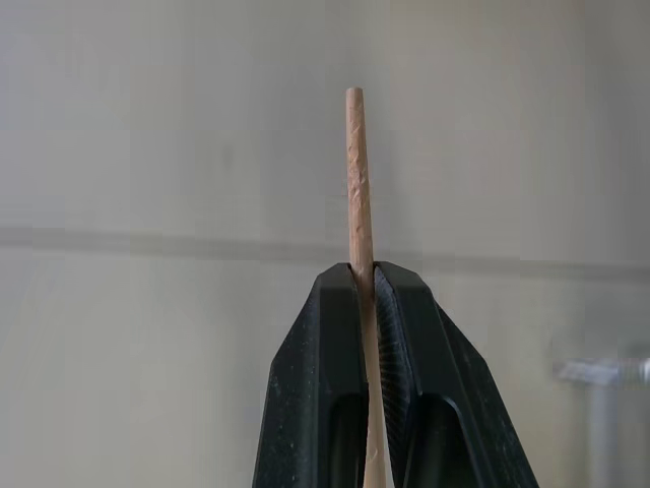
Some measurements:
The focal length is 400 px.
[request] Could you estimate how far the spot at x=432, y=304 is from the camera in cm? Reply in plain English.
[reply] Close to 7.4 cm.
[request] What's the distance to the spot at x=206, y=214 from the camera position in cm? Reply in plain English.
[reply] Estimated at 16.8 cm.
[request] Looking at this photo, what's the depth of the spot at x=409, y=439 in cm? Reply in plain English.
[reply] It's roughly 6.4 cm from the lens.
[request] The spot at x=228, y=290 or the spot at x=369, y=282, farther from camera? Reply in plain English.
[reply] The spot at x=228, y=290.
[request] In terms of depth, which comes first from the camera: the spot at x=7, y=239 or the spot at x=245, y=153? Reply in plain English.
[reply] It's the spot at x=7, y=239.
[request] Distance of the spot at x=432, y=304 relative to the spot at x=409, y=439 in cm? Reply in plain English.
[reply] approx 2.3 cm
